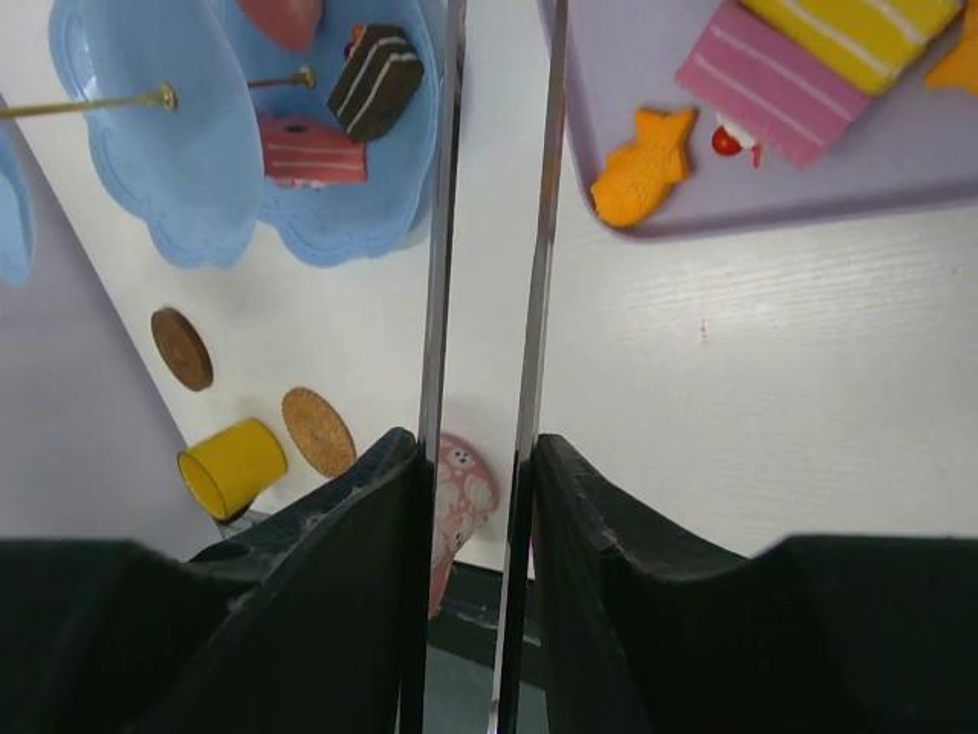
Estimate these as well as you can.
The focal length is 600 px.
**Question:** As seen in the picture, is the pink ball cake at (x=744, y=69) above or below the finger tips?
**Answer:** above

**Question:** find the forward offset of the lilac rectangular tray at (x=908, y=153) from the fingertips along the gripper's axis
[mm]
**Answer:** 129 mm

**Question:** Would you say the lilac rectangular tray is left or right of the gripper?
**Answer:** right

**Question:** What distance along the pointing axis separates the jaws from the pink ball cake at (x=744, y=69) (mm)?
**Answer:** 149 mm

